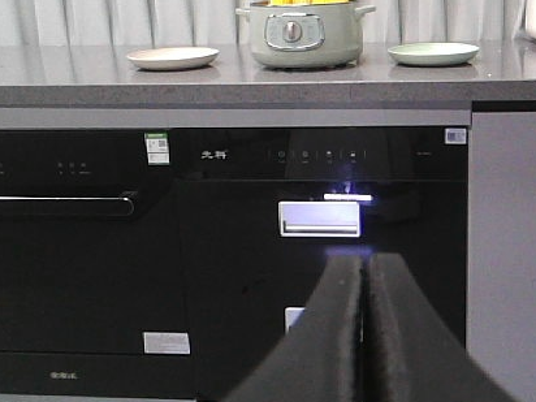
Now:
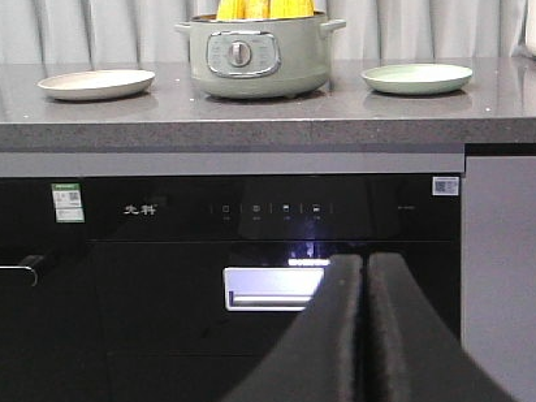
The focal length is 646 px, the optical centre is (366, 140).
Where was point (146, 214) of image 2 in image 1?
[218, 158]
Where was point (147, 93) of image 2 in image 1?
[211, 66]
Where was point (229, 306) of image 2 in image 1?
[283, 233]
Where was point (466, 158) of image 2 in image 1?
[472, 113]
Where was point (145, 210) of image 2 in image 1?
[217, 155]
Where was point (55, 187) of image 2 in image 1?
[147, 136]
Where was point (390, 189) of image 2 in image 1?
[412, 138]
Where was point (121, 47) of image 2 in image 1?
[180, 29]
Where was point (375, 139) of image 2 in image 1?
[400, 98]
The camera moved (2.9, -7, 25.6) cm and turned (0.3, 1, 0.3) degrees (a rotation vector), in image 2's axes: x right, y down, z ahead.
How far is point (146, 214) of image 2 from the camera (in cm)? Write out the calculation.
In image 1: (218, 158)
Lens distortion: small
With the camera's turn undone = (218, 158) rotated by (-0.3, -1, -0.3) degrees = (206, 162)
Parallax in x = 206 - 146 = 60 px
Pixels from centre = 206 - 366 = -160 px
Depth = (focal length * move right - pixels from centre * move ahead) / parallax = (646 * 2.9 - (-160) * 25.6) / 60 = (1873.4 - (-4096)) / 60 = 5969.4 / 60 = 99.5 cm
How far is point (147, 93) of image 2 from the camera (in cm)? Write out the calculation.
In image 1: (211, 66)
Lens distortion: small
With the camera's turn undone = (211, 66) rotated by (-0.3, -1, -0.3) degrees = (199, 70)
Parallax in x = 199 - 147 = 52 px
Pixels from centre = 199 - 366 = -167 px
Depth = (focal length * move right - pixels from centre * move ahead) / parallax = (646 * 2.9 - (-167) * 25.6) / 52 = (1873.4 - (-4275.2)) / 52 = 6148.6 / 52 = 118.2 cm
